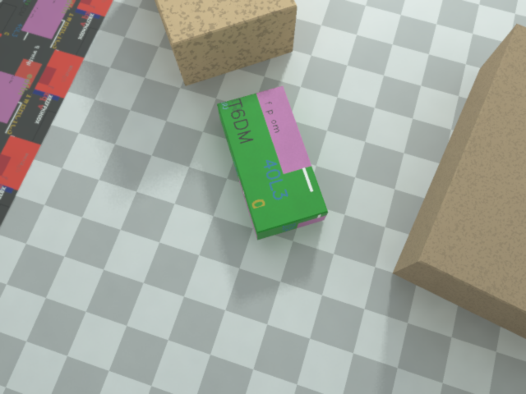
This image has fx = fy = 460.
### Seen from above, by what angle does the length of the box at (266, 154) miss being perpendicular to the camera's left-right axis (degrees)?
17 deg.

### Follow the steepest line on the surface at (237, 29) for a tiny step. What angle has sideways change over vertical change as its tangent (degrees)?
0 deg.

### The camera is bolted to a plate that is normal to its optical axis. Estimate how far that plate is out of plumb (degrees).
73 deg.

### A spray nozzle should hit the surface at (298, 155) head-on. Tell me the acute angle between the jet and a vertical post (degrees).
0 deg.

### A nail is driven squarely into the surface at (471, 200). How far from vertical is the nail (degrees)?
0 deg.

